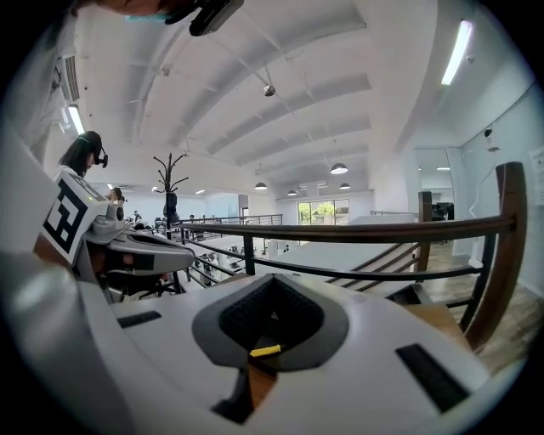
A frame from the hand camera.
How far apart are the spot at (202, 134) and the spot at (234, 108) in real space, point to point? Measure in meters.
1.66
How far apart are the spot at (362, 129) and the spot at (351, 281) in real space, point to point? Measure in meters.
4.42
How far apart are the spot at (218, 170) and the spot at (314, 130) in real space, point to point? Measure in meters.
4.40
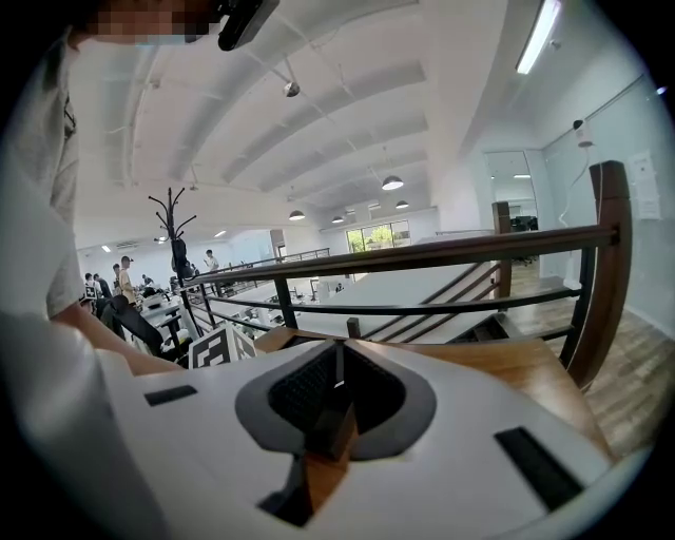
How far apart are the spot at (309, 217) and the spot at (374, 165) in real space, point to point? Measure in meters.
3.23
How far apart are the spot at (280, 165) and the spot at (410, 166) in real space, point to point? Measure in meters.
4.40
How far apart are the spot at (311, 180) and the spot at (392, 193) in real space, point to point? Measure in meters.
3.30
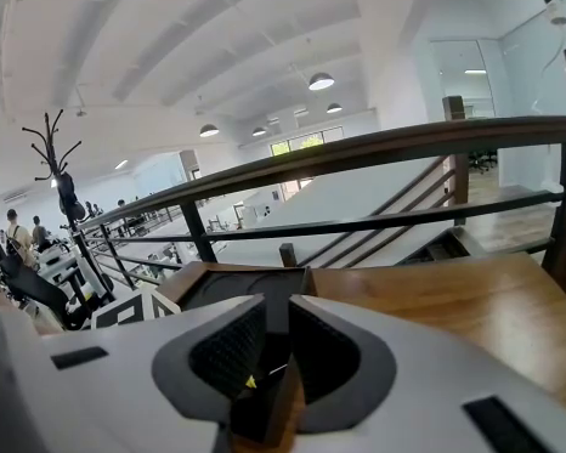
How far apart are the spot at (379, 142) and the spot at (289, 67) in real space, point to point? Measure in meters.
5.64
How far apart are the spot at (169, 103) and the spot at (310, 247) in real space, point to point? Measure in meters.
5.78
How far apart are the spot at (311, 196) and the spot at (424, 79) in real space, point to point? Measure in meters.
2.48
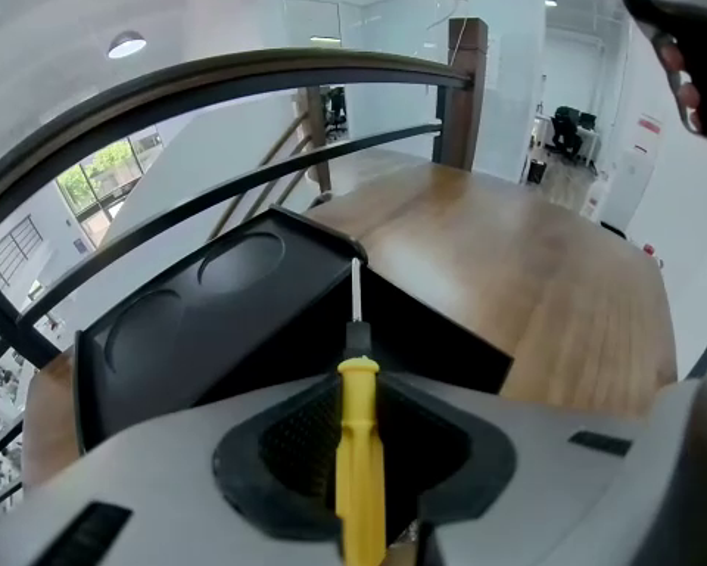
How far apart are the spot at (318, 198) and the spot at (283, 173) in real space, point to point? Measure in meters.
1.94
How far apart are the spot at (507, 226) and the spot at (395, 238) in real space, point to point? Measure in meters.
0.21
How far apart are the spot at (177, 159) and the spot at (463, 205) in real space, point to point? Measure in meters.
2.04
